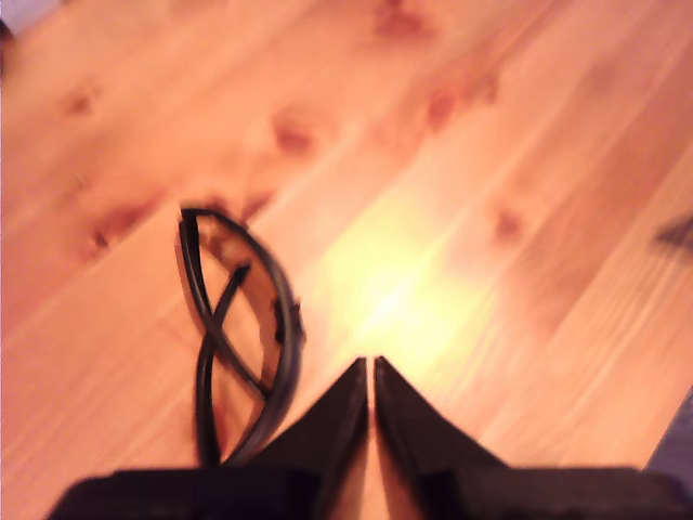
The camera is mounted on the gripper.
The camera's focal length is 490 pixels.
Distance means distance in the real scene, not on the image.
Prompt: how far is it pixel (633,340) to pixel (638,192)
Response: around 10.9 centimeters

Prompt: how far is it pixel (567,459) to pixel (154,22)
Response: around 39.4 centimeters

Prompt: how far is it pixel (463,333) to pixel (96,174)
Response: around 24.8 centimeters

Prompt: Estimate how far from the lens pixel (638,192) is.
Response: around 34.8 centimeters

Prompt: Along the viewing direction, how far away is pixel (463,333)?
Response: around 30.1 centimeters

